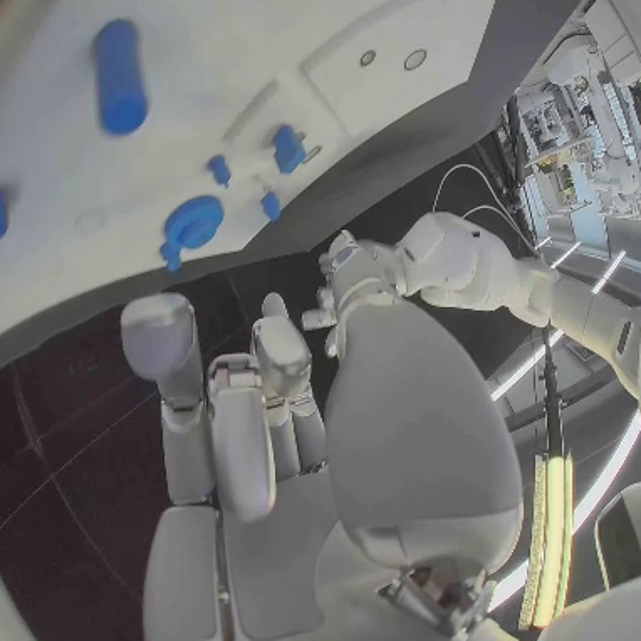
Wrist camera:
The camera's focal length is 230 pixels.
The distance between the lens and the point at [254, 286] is 958 millimetres.
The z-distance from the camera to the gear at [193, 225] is 186 millimetres.
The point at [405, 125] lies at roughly 250 millimetres from the camera.
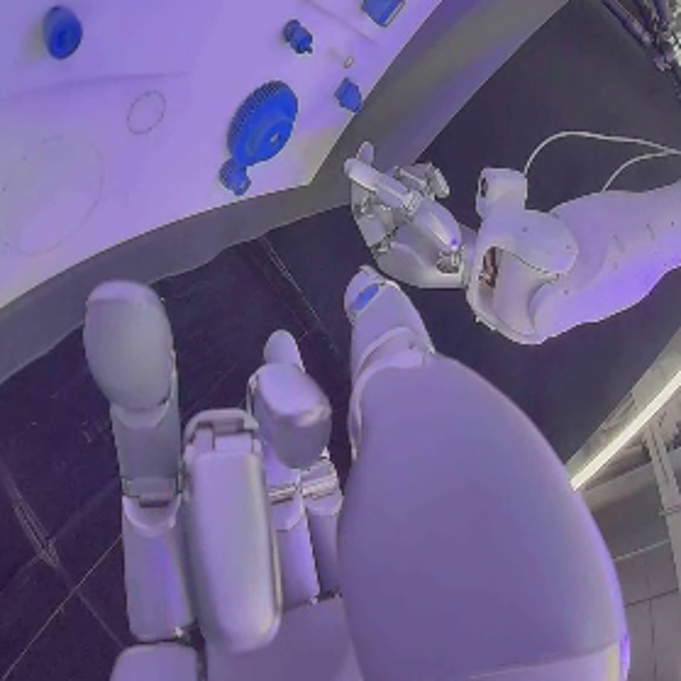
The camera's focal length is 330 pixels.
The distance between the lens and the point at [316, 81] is 254 millimetres.
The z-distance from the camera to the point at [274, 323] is 946 millimetres.
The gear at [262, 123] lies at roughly 223 millimetres from the camera.
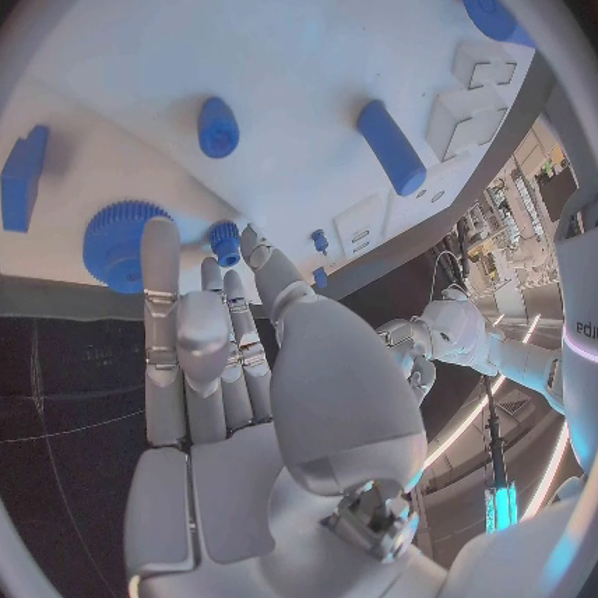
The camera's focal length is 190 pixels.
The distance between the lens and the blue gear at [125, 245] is 70 millimetres.
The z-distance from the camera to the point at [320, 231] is 189 millimetres.
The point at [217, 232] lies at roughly 116 millimetres from the camera.
